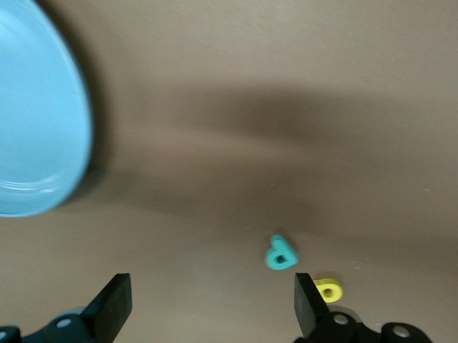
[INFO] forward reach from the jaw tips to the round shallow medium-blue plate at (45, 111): 6.0 cm.
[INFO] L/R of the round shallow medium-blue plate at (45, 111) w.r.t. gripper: Left.
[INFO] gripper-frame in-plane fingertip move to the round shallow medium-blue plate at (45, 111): Left by 13.5 cm, then up by 10.7 cm.
